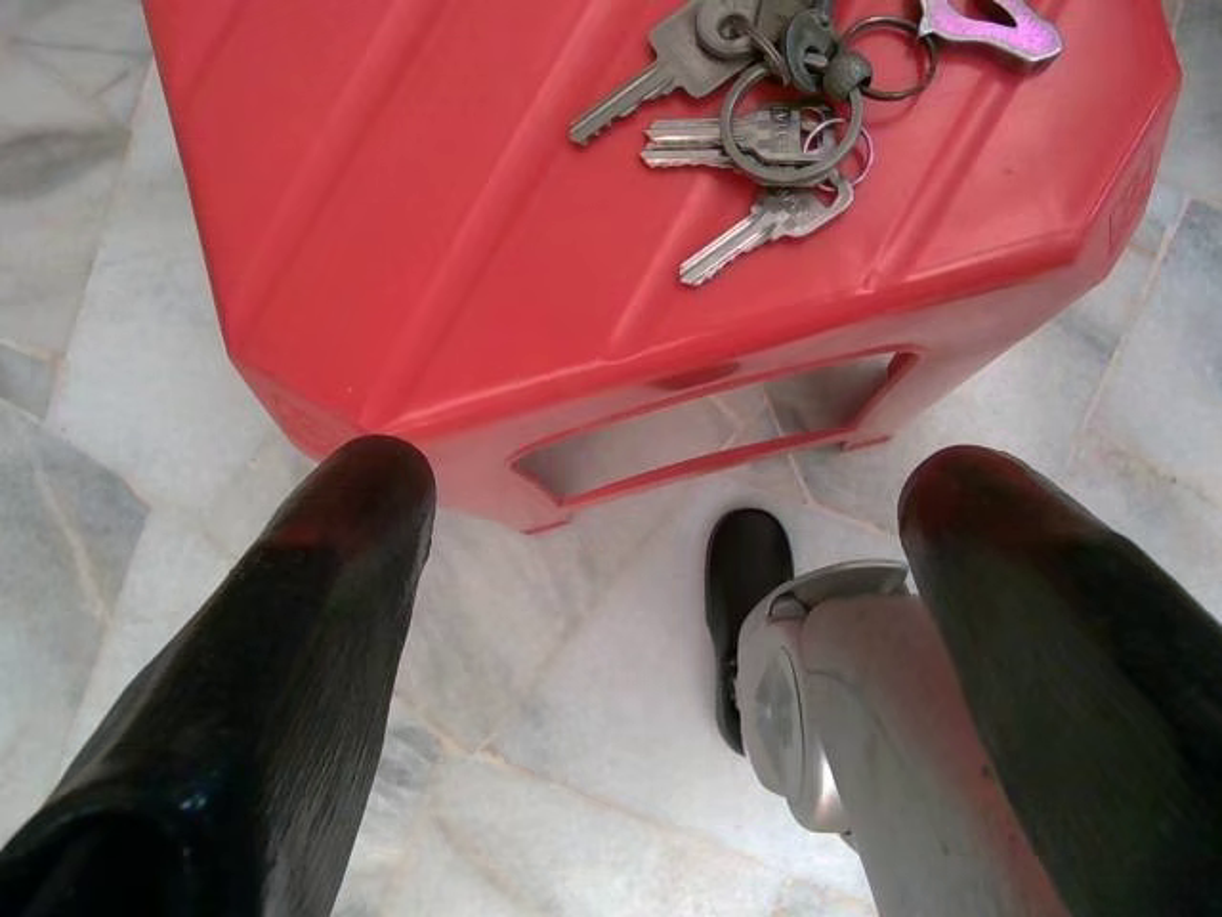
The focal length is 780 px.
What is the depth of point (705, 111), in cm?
20.6
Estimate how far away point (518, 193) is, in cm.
21.2
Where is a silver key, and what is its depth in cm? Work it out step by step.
Pixel: (783, 211)
Edges: (694, 254), (851, 183)
Span in pixels = sqrt((851 - 694)**2 + (254 - 183)**2) = 172 px
True span ~ 4.4 cm
Distance = focal length * true span / span in pixels = 780 * 4.4 / 172 = 20.0 cm
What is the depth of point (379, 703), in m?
0.081
